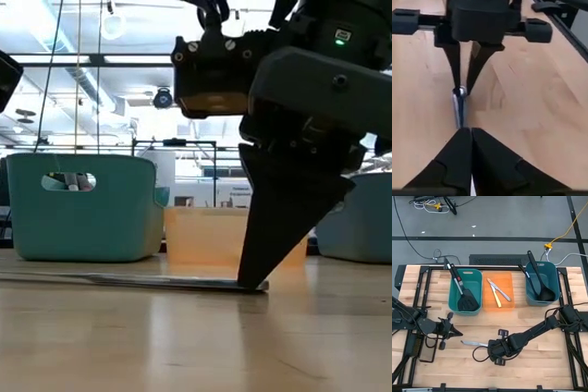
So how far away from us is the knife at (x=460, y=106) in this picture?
31.6 centimeters
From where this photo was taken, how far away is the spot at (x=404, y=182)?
24.2 centimeters
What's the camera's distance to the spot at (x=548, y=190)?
6.0 centimeters
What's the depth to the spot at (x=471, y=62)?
29.9 centimeters
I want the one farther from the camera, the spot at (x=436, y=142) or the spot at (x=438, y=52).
the spot at (x=438, y=52)
